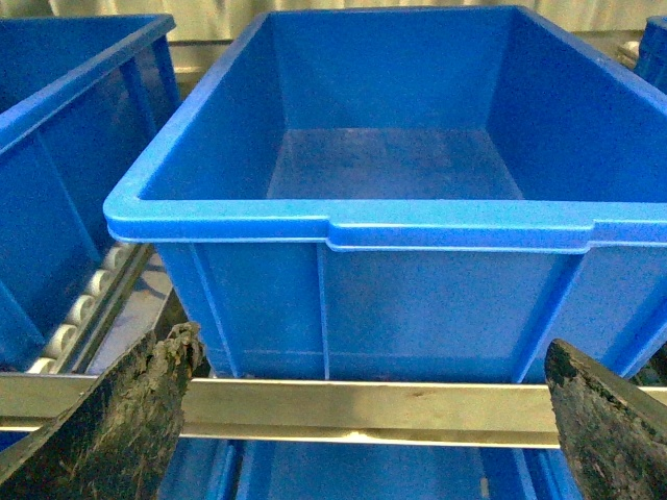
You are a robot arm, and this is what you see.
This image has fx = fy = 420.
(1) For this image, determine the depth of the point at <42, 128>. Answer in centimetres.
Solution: 33.6 centimetres
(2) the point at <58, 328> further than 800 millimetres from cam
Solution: no
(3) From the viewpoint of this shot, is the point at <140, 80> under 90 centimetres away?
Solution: yes
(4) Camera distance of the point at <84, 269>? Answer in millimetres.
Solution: 410 millimetres
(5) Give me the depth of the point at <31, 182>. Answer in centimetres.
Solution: 32.8 centimetres
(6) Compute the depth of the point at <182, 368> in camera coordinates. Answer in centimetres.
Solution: 9.3 centimetres
